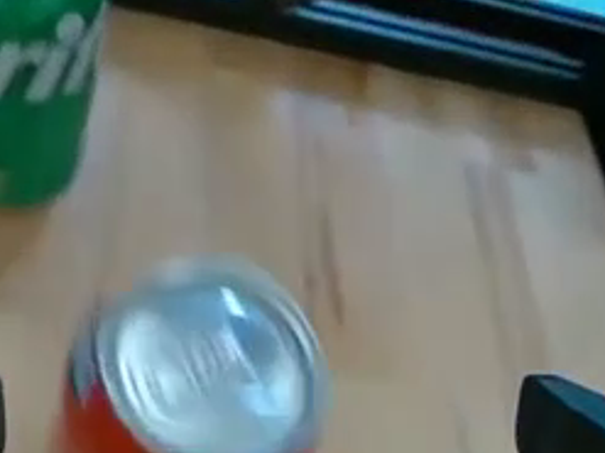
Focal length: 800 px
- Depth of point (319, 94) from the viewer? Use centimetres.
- 44.8 cm
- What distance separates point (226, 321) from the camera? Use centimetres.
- 19.3 cm
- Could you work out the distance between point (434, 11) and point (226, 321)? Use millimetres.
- 369 mm
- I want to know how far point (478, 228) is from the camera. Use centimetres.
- 42.6 cm
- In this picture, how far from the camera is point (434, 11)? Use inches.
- 20.2 in
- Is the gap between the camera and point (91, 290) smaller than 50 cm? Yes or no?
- yes
